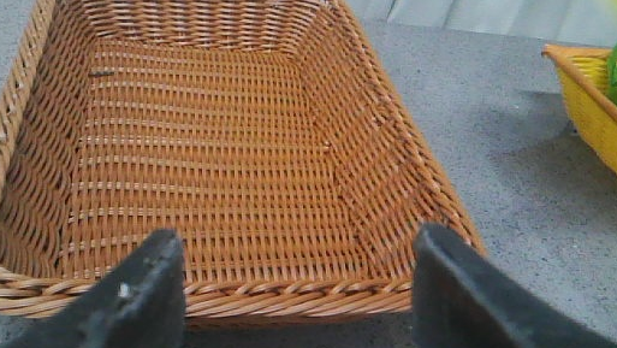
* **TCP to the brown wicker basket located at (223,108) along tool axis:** 12.8 in
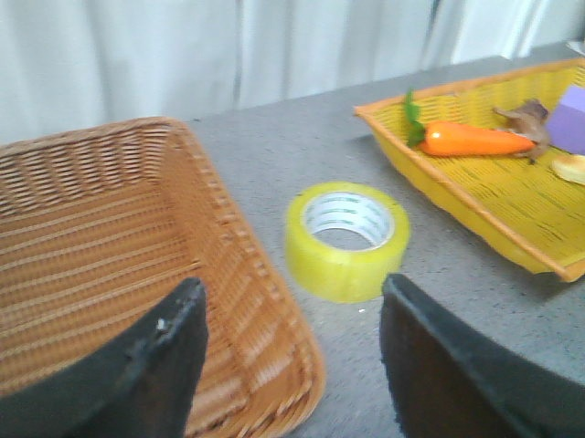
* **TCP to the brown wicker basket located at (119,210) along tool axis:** 12.3 in
